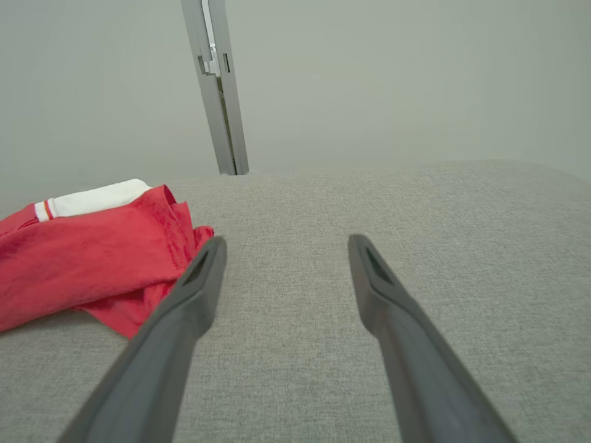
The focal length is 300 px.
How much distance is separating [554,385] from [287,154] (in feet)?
2.052

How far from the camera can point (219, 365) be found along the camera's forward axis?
18.7 cm

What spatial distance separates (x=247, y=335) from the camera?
0.203 m

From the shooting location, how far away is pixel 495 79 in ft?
2.077

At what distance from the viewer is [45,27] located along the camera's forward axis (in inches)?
22.13

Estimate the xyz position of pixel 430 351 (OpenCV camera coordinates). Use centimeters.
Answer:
(2.9, 2.8, 6.6)

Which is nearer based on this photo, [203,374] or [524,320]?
[203,374]

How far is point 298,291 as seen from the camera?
0.763 feet

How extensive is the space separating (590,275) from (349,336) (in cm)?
19.8

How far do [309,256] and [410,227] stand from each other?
4.13 inches

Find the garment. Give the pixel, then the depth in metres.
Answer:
(36, 265), 0.202 metres

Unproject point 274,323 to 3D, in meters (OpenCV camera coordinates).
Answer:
(-0.015, 0.071, 0.210)

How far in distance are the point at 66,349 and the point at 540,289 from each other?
0.340m

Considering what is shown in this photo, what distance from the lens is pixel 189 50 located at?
59.5 centimetres

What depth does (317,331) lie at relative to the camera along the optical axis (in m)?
0.204

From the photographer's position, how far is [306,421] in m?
0.163

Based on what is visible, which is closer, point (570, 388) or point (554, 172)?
point (570, 388)

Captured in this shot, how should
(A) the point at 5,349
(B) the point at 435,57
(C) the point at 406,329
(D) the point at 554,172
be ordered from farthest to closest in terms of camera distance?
(B) the point at 435,57 > (D) the point at 554,172 > (A) the point at 5,349 > (C) the point at 406,329
